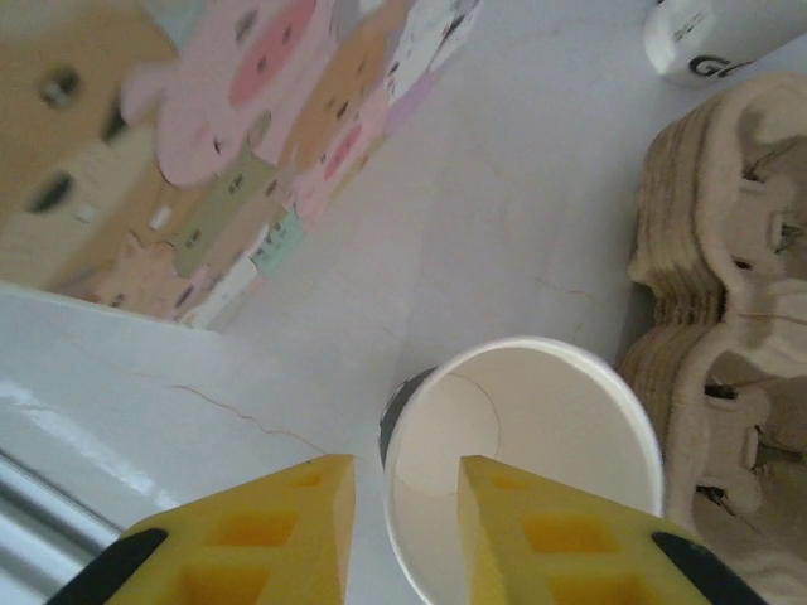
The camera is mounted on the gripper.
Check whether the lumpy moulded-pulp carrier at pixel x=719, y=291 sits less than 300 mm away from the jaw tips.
Yes
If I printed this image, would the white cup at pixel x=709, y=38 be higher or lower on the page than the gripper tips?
Higher
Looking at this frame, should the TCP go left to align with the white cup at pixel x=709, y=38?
No
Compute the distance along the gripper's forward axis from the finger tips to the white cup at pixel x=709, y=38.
9.1 in
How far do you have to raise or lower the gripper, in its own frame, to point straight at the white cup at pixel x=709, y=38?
3.2 in up
